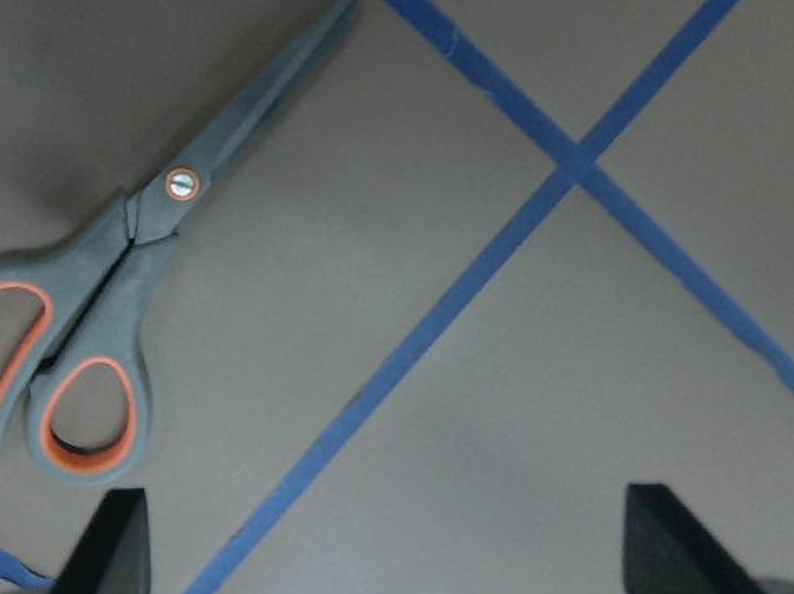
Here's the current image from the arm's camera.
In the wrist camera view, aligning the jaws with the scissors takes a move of 3.3 inches left and 1.2 inches up.
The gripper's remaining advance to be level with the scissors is 3.6 inches.
